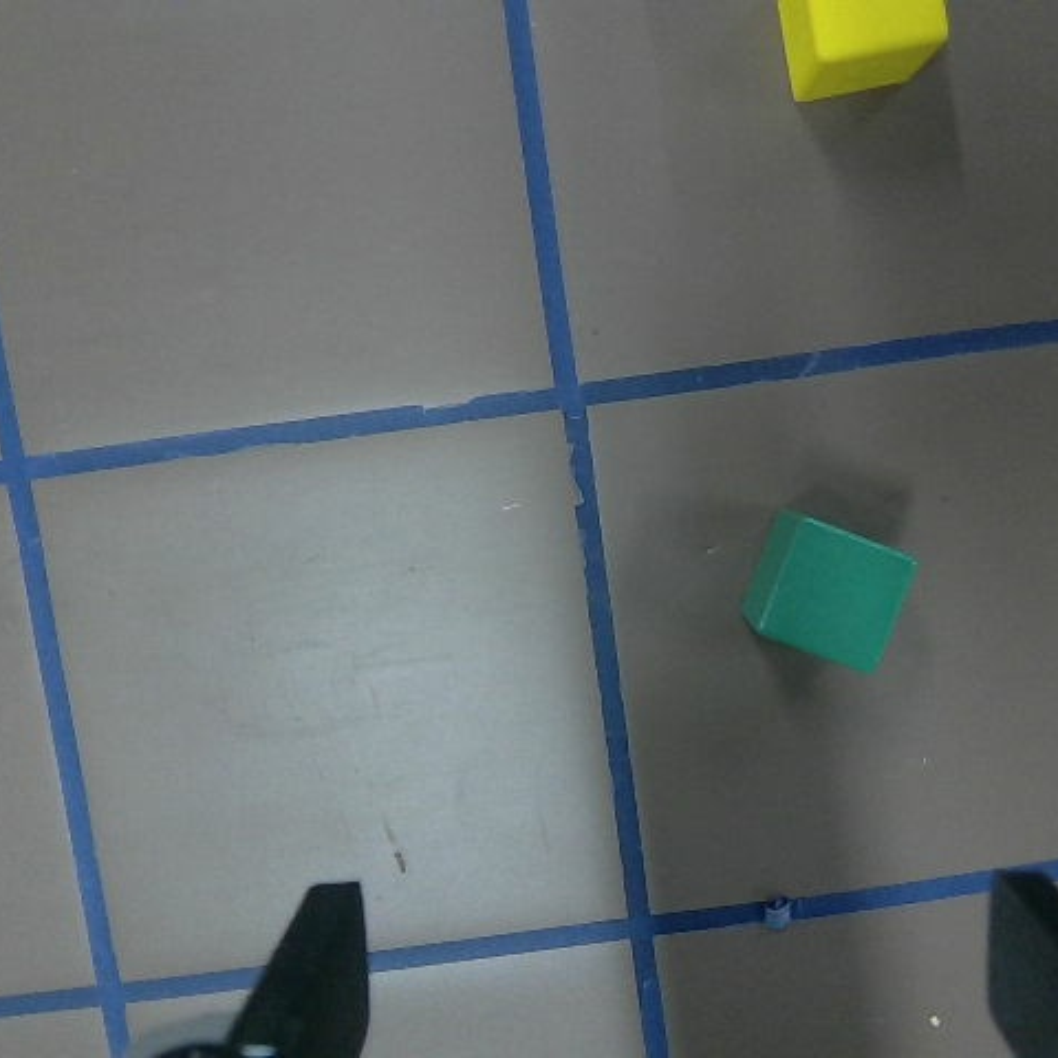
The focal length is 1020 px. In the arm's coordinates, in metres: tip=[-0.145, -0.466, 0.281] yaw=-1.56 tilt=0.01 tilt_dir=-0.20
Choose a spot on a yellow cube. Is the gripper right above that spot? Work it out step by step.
Yellow cube: pixel (845, 45)
Going straight down, the gripper lands at: (617, 604)
Offset right in the picture ≈ 0.084 m
Offset up in the picture ≈ 0.217 m
Picture right, in the arm's axes = (cos(yaw), sin(yaw)) = (cos(-1.56), sin(-1.56)) = (0.011, -1.000)
Picture up, in the arm's axes = (-sin(yaw), cos(yaw)) = (1.000, 0.011)
Move = offset right * picture right + offset up * picture up = 0.084 * (0.011, -1.000) + 0.217 * (1.000, 0.011) = (0.218, -0.082) m
Goal = tip + move = (-0.145, -0.466) + (0.218, -0.082) = (0.073, -0.548) m
Distance to move = sqrt(0.218^2 + (-0.082)^2) = 0.233 m
Lined up (within 0.02 m)? 0.233 >= 0.02, so no
